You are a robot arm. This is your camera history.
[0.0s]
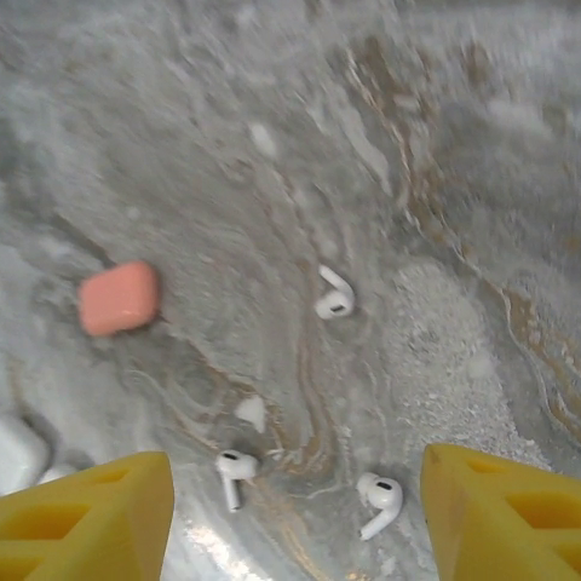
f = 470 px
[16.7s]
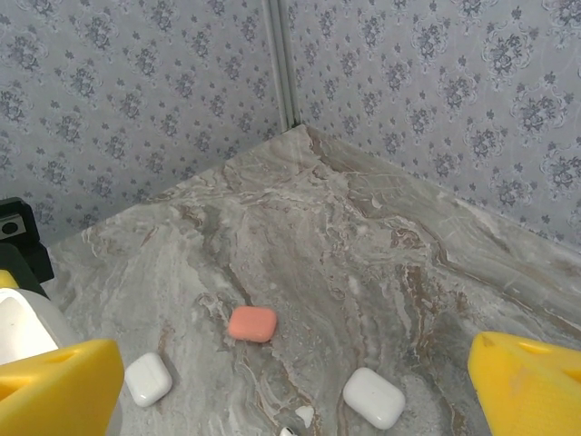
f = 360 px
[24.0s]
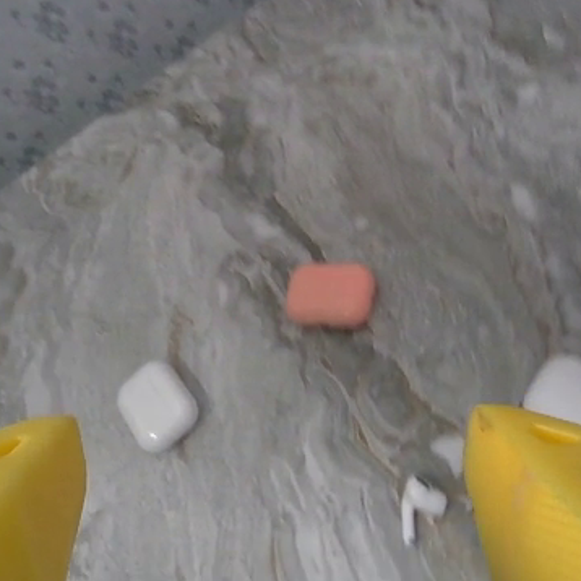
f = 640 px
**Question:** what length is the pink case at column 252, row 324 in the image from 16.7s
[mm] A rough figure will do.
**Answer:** 61

